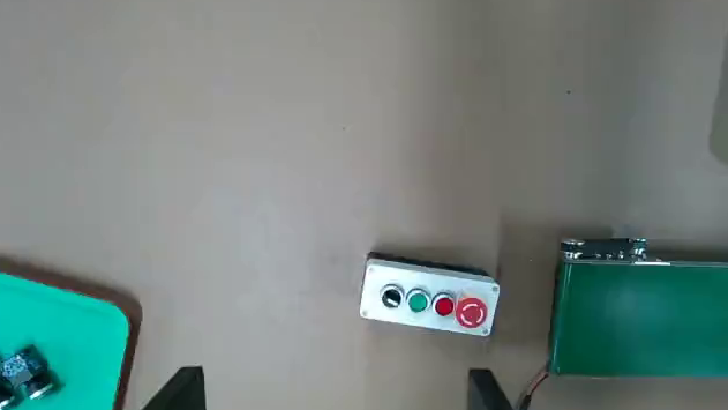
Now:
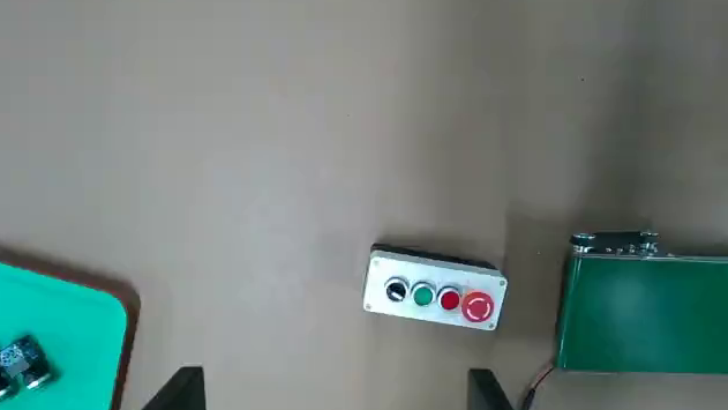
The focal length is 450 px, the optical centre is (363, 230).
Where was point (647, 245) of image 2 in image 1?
[636, 251]
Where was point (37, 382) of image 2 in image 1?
[40, 392]
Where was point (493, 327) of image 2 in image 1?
[487, 332]
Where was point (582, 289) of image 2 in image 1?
[573, 294]
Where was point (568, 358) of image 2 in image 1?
[561, 363]
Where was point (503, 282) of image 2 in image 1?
[496, 288]
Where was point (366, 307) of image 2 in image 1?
[362, 314]
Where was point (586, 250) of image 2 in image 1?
[576, 256]
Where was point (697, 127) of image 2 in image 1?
[683, 135]
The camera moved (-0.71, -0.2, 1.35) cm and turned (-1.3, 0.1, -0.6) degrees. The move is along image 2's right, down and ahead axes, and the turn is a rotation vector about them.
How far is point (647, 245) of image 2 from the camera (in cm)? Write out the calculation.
Same point in image 1: (636, 251)
Lens distortion: small
With the camera's turn undone = (636, 251) rotated by (1.3, -0.1, 0.6) degrees = (635, 244)
Shift in x = 635 − 647 = -12 px
Pixels from centre = 635 − 363 = 272 px
Depth = (focal length × move right − pixels from centre × move ahead) / shift = (450 × (-0.71) − 272 × 1.35) / (-12) = (-319.5 − 367.2) / (-12) = -686.7 / (-12) = 57.2 cm
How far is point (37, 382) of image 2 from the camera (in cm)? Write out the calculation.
Same point in image 1: (40, 392)
Lens distortion: small
With the camera's turn undone = (40, 392) rotated by (1.3, -0.1, 0.6) degrees = (40, 377)
Shift in y = 377 − 382 = -5 px, too small to triangulate
Depth by eye ≈ 61.2 cm
